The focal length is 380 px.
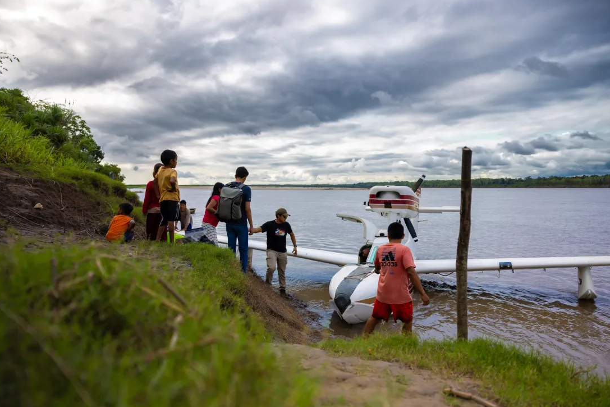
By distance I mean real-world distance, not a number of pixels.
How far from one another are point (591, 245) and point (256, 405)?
101 ft

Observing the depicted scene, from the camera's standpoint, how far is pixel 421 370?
4372mm

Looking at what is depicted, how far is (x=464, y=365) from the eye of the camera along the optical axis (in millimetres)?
4548

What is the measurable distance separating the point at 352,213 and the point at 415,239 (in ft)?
158

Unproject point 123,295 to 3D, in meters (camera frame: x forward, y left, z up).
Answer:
(2.14, 1.04, -0.53)

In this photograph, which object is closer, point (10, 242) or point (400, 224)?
point (10, 242)

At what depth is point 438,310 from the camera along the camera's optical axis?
11487 mm

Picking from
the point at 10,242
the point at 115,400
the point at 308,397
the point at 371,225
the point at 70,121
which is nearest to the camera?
the point at 115,400

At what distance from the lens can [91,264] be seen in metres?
2.31

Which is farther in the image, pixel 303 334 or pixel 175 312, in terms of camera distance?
pixel 303 334

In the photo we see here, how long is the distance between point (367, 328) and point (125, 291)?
16.7 ft

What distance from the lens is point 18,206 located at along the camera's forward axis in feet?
26.7

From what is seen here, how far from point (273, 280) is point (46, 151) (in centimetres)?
913

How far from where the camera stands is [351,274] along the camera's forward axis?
10310mm

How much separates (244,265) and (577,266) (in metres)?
11.5

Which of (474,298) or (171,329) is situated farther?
(474,298)

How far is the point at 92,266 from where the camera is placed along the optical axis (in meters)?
2.29

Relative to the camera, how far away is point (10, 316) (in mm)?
1604

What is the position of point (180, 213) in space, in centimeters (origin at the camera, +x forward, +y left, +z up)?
(1212, 401, -32)

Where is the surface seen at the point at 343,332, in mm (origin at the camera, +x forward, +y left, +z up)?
(9252, -960, -3201)

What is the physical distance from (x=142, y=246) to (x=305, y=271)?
10.6 meters

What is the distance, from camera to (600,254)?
2168 cm

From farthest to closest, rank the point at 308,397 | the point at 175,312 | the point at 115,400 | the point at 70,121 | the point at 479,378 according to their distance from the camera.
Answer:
the point at 70,121 → the point at 479,378 → the point at 175,312 → the point at 308,397 → the point at 115,400
